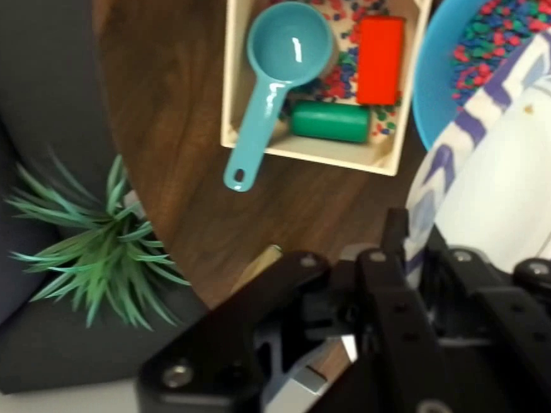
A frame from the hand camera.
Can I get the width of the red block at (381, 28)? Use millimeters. roughly 31 millimeters
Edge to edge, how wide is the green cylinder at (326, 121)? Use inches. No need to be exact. roughly 1 inch
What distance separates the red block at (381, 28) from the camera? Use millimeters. roughly 324 millimeters
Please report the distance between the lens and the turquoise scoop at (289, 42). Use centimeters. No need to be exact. roughly 35 centimeters
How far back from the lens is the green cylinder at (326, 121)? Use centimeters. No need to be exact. roughly 36 centimeters
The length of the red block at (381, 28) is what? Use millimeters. roughly 62 millimeters
